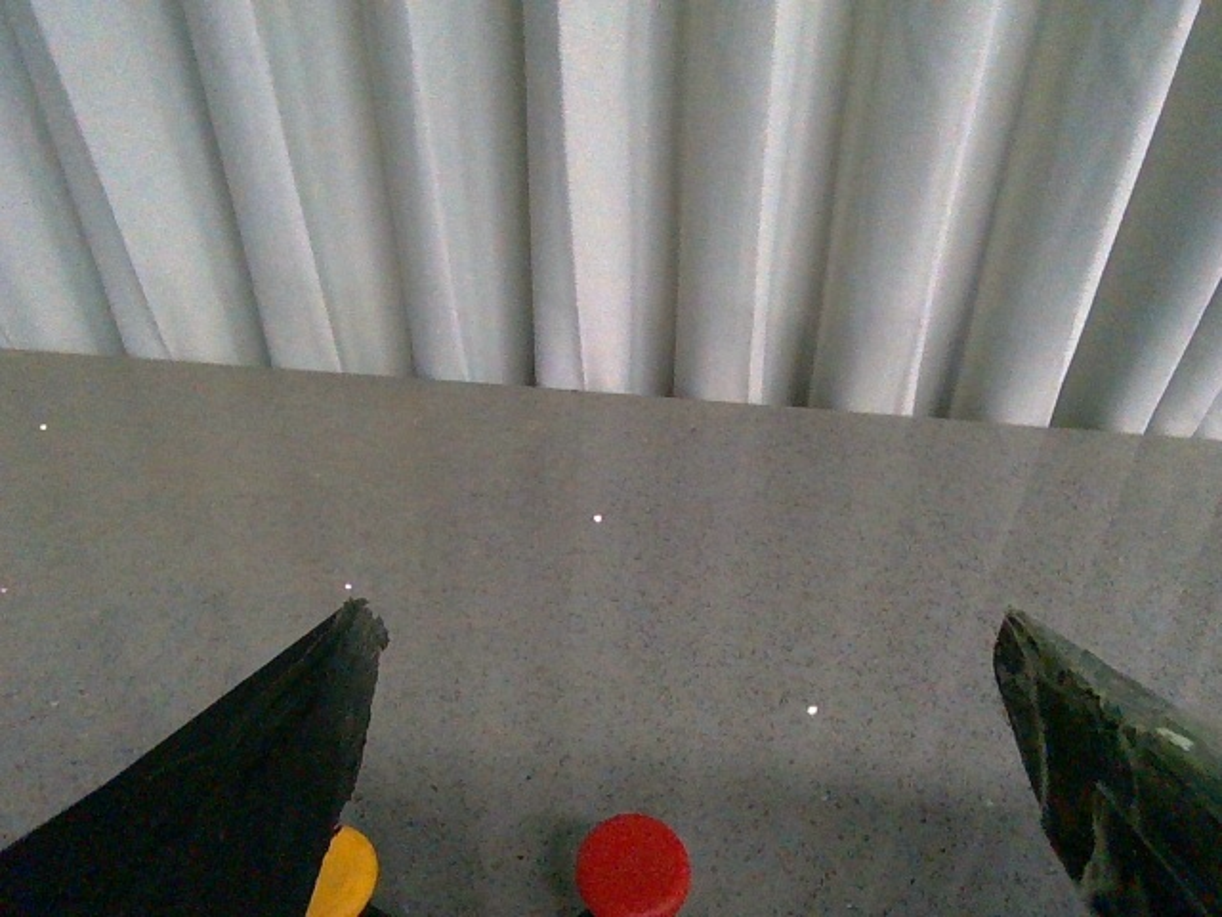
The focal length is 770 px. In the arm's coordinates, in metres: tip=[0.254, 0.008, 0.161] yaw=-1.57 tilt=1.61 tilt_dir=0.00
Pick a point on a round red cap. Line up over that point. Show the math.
Round red cap: at (634, 864)
Going straight down, the gripper lands: below the picture
Gap right in the picture ≈ 0.005 m
Gap up in the picture ≈ 0.079 m
Picture right, in the arm's axes = (cos(yaw), sin(yaw)) = (cos(-1.57), sin(-1.57)) = (0.001, -1.000)
Picture up, in the arm's axes = (-sin(yaw), cos(yaw)) = (1.000, 0.001)
Move = gap right × picture right + gap up × picture up = 0.005 × (0.001, -1.000) + 0.079 × (1.000, 0.001) = (0.079, -0.005) m
New position = tip + move = (0.254, 0.008) + (0.079, -0.005) = (0.333, 0.003) m
Length of the move = √(0.079² + (-0.005)²) = 0.079 m
Already lined up (within 0.02 m)? 0.079 ≥ 0.02, so no
